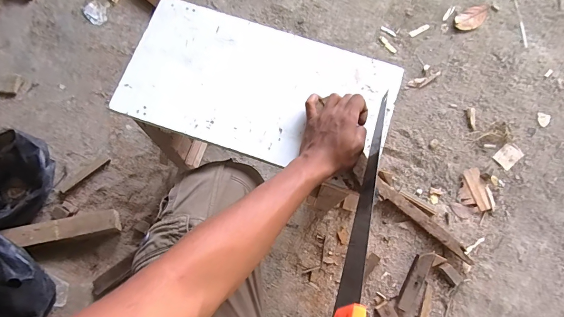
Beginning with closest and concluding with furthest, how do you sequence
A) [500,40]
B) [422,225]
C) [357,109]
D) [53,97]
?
[357,109] → [422,225] → [53,97] → [500,40]

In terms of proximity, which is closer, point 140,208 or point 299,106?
point 299,106

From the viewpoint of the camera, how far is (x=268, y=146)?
50.7 centimetres

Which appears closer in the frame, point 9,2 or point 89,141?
point 89,141

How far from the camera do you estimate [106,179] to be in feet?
2.437

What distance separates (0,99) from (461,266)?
1.098 metres

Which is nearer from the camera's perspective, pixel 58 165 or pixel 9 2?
pixel 58 165

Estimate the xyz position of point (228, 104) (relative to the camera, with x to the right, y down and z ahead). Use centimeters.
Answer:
(-8.4, -8.3, 52.4)

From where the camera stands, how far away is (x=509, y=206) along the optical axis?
2.466 feet

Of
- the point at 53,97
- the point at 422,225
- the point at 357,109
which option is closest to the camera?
the point at 357,109

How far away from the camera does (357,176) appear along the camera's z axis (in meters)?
0.474

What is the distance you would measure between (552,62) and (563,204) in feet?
1.233

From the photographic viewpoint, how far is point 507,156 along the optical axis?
77.8 cm

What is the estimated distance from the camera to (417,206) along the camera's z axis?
74.1 cm

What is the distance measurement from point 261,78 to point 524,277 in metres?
0.699

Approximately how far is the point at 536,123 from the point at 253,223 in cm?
81.6

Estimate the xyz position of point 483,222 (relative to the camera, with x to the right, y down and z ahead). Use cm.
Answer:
(45.7, 14.5, 73.9)

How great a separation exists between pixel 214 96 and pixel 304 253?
39.1 cm

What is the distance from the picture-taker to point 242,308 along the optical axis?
41.5 cm

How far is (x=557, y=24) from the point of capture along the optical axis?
3.005 ft

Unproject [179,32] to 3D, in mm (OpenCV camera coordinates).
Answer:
(-168, -205, 556)

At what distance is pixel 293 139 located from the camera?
0.510m

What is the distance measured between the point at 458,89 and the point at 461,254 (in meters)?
0.406
